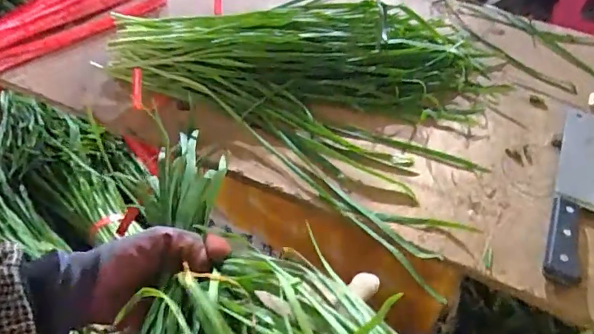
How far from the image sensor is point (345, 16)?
26.00 inches

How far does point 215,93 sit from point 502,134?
0.35 m

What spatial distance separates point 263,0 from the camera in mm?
873

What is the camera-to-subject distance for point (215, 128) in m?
0.57

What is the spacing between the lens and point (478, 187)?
505 millimetres

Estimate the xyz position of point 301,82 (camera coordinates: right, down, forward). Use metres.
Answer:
(0.006, -0.108, 0.618)

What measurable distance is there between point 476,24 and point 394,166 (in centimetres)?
37.8

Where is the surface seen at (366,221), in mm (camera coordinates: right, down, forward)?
(69, 53, 479)

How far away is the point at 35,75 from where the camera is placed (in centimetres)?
66.0

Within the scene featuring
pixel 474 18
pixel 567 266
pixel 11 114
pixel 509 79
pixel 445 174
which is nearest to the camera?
pixel 567 266

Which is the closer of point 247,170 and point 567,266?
point 567,266

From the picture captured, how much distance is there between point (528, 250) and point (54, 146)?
851 millimetres

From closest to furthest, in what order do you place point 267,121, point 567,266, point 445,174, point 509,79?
point 567,266 < point 445,174 < point 267,121 < point 509,79

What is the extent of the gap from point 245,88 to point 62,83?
25.3 cm

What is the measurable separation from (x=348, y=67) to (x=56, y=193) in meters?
0.63

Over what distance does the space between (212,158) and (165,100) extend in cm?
12.2

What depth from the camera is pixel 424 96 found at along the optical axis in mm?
604

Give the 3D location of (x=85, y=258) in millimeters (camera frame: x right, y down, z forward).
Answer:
(-171, 74, 408)

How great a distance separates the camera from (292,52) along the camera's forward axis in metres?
0.62

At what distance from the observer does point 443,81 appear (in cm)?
62.2

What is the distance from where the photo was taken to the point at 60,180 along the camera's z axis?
37.07 inches

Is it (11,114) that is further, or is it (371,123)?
(11,114)

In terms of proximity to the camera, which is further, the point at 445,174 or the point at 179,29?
the point at 179,29
